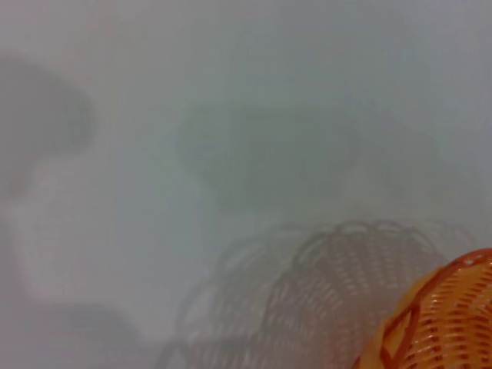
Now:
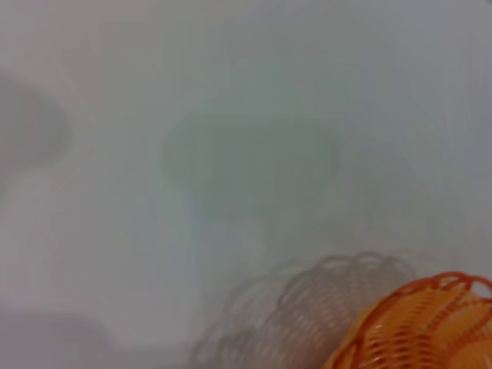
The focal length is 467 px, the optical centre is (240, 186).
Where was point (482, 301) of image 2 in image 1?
out of view
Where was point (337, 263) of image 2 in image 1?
[356, 228]
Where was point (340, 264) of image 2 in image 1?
[358, 230]
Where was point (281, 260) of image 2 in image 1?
[299, 222]
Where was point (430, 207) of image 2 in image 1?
[451, 178]
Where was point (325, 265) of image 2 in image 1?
[343, 230]
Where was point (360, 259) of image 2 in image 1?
[378, 226]
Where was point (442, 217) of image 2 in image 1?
[464, 189]
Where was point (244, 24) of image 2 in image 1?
out of view
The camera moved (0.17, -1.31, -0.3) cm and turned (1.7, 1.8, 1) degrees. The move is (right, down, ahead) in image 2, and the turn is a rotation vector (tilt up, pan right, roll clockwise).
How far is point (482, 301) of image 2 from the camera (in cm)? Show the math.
Match in image 1: out of view, so can't triangulate
Depth: about 26.4 cm
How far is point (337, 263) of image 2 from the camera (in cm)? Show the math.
Match in image 1: (356, 228)
Lens distortion: small
Without the rotation = (356, 228) rotated by (-1.7, -1.8, -1) degrees = (342, 240)
Shift in y = 240 - 263 = -23 px
Pixels from centre = 240 - 186 = 54 px
Depth = (focal length * move down - pixels from centre * move ahead) / shift = (467 * (-1.31) - 54 * (-0.3)) / (-23) = (-611.77 - (-16.2)) / (-23) = -595.57 / (-23) = 25.9 cm
